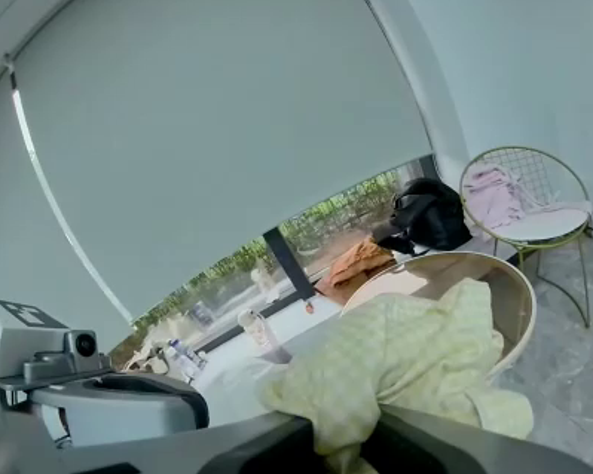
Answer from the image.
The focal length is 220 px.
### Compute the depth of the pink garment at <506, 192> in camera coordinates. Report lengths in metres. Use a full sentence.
The pink garment at <506, 192> has a depth from the camera of 0.65 metres.

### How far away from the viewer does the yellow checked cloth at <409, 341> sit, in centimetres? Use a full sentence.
The camera sees the yellow checked cloth at <409, 341> at a depth of 9 centimetres.

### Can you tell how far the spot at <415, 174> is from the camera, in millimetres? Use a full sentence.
The range from the camera to the spot at <415, 174> is 1261 millimetres.

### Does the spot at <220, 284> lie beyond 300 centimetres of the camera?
nope

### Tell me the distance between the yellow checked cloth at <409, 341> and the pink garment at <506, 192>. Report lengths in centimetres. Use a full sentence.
Measured point to point, the yellow checked cloth at <409, 341> and the pink garment at <506, 192> are 95 centimetres apart.

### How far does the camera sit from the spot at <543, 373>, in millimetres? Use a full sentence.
The camera sees the spot at <543, 373> at a depth of 401 millimetres.

